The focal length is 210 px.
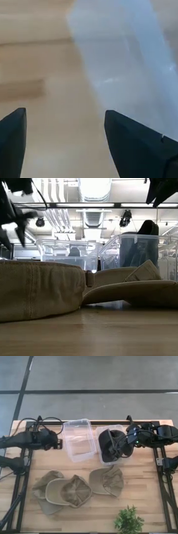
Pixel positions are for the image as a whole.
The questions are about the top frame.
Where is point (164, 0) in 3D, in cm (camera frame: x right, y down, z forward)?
(11.0, -13.2, 32.8)

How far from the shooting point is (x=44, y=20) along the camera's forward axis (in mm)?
256

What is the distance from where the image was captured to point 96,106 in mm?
270

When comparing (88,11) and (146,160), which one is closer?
(146,160)

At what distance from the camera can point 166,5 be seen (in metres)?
0.33

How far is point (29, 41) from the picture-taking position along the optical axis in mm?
246

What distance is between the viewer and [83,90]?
0.27m

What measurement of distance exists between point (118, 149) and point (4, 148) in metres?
0.05

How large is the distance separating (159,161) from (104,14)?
25.2 cm

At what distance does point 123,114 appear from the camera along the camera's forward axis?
0.28 m

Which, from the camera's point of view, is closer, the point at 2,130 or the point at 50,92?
the point at 2,130

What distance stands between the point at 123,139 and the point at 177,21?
0.966 ft

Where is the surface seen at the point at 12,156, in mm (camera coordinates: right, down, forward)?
(-28, 25, 73)

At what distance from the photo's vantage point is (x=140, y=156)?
0.08 metres

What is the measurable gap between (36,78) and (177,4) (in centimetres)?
24.5

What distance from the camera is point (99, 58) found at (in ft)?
0.91
